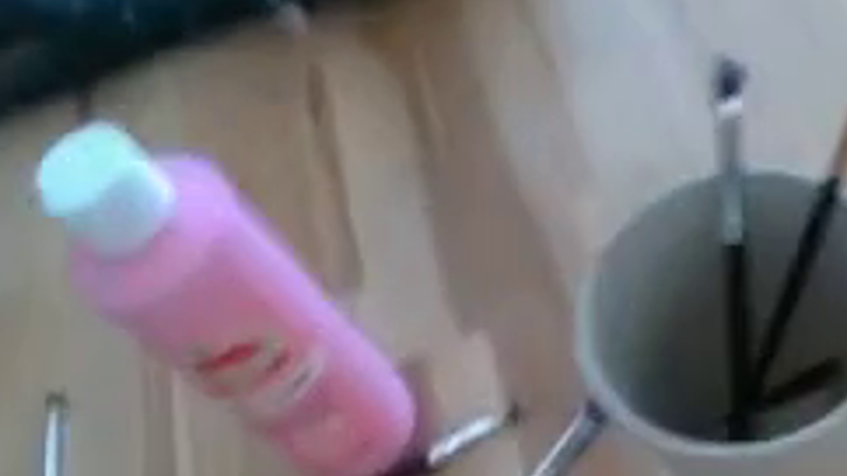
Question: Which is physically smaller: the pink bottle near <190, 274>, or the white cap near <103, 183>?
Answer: the white cap

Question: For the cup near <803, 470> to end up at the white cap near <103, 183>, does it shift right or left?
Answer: left

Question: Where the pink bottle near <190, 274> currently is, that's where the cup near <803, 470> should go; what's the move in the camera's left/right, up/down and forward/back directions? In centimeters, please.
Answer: left 15.9 centimetres; up 5.0 centimetres; forward 2.1 centimetres

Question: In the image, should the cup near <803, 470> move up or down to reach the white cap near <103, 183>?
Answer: up

